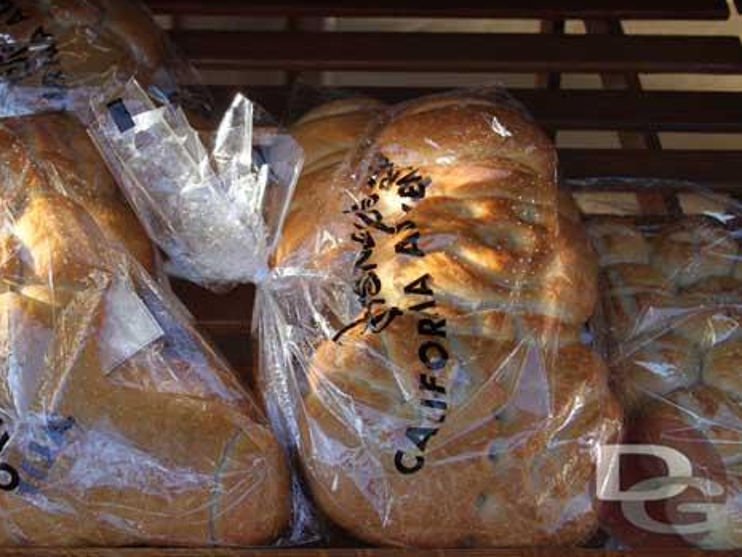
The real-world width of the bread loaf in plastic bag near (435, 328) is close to 0.180 m.
